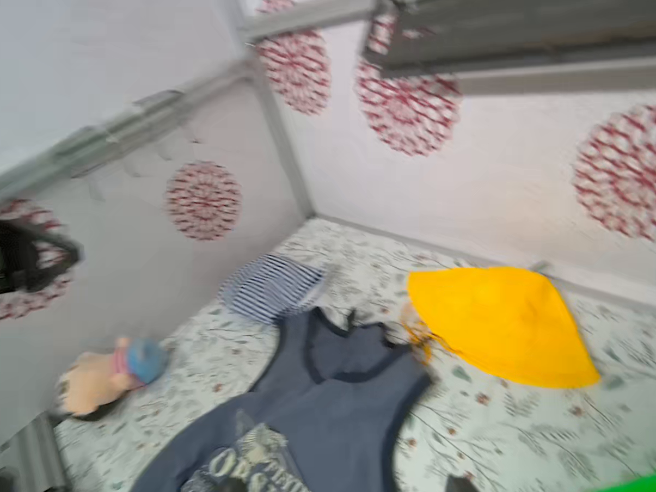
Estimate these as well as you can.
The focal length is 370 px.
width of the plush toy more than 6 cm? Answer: yes
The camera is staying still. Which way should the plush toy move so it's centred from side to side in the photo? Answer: right
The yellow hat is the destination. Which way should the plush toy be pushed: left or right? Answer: right
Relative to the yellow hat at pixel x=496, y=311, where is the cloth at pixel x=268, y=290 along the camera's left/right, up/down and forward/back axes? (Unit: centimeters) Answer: left 38.5 cm, up 2.8 cm, forward 19.2 cm
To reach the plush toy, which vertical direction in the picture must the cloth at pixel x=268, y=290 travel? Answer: down
